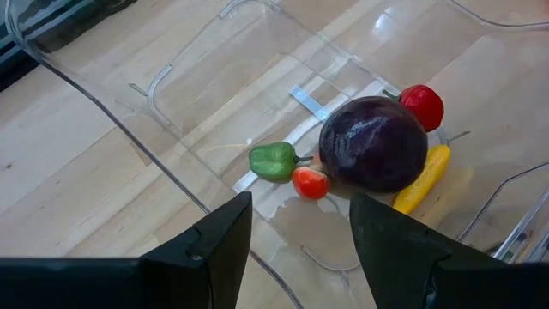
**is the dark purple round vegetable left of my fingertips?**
no

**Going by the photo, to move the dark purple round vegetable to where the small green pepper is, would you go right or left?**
left

